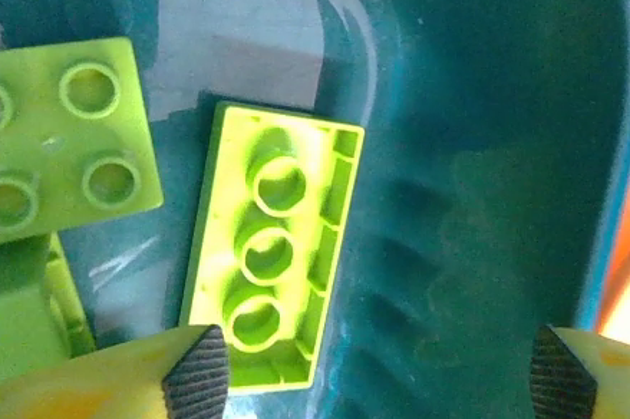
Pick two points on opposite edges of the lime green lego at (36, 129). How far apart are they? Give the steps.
Actual span ~ 3.2 cm
Edges: (20, 49), (58, 230)
Apparent span = sqrt((58 - 20)**2 + (230 - 49)**2) = 185 px
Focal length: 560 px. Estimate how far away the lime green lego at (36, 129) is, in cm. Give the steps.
Distance = focal length * actual span / apparent span = 560 * 3.2 / 185 = 9.7 cm
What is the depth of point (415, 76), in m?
0.14
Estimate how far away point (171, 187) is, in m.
0.12
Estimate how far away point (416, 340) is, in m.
0.13
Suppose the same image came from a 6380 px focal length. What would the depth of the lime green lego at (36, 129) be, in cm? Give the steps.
Distance = focal length * actual span / apparent span = 6380 * 3.2 / 185 = 110.4 cm
